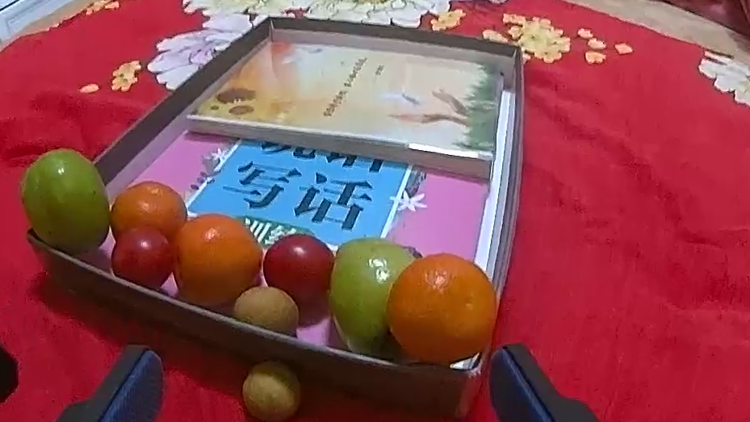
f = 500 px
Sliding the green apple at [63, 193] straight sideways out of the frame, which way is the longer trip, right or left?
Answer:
Right.
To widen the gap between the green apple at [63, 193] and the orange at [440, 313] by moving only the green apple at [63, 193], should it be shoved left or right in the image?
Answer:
Left.
